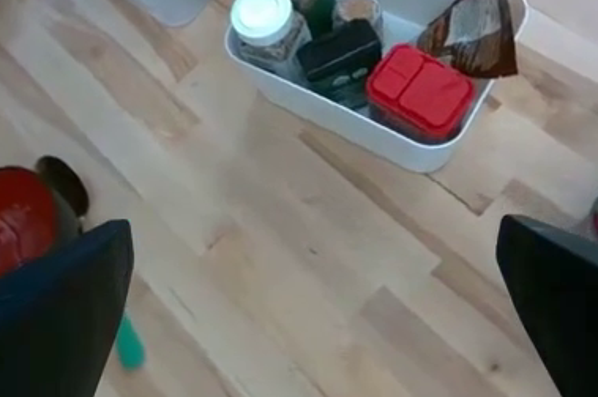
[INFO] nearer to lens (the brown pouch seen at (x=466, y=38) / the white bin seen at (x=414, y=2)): The brown pouch
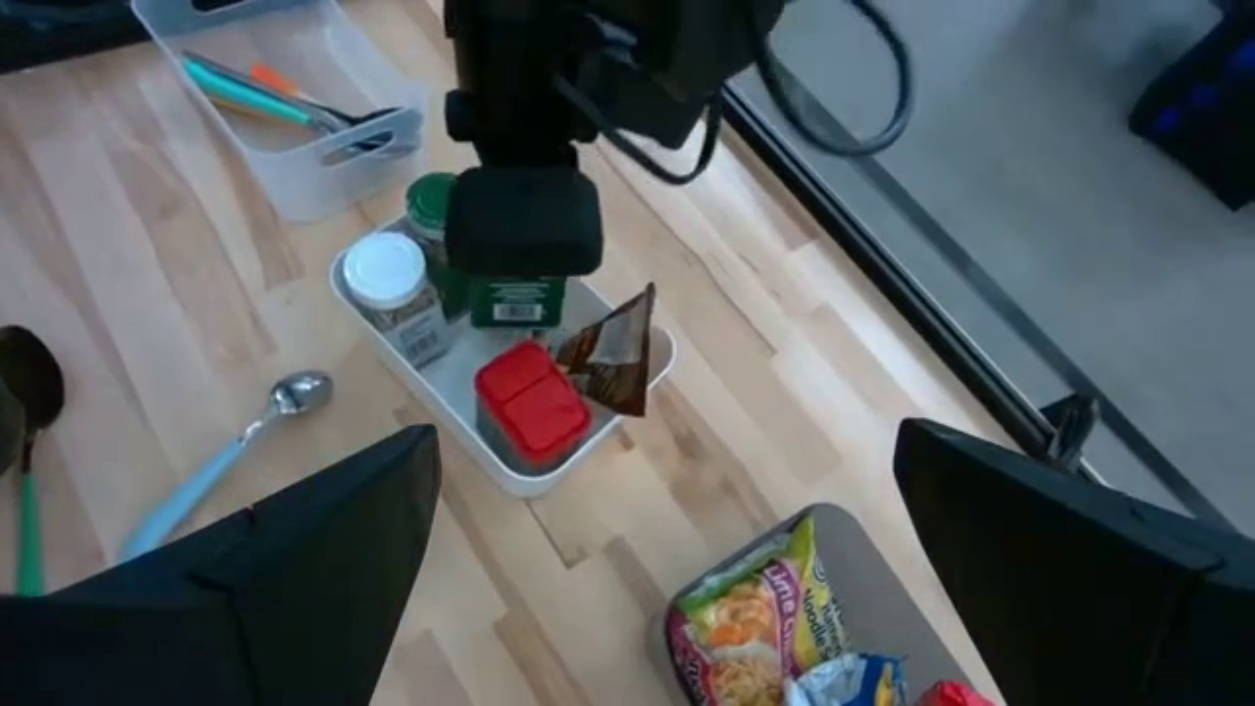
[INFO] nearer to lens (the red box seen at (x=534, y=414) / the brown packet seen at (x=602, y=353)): The red box
